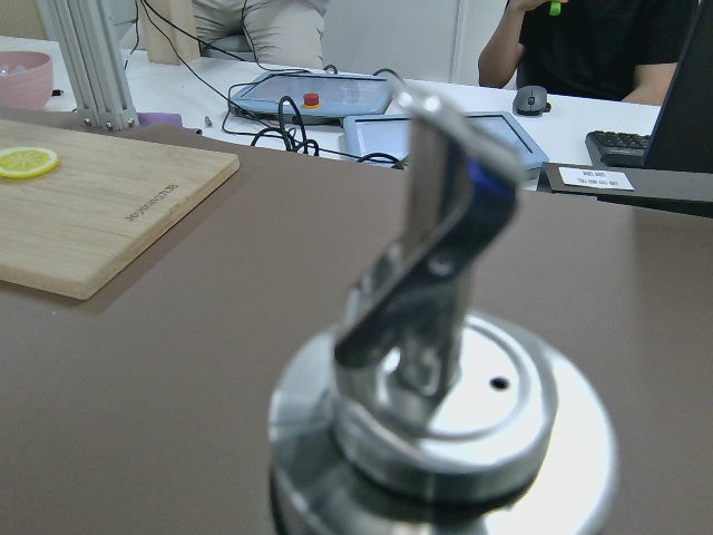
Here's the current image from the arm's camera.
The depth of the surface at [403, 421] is 15.3 cm.
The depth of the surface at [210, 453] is 27.6 cm.
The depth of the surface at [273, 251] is 43.2 cm.
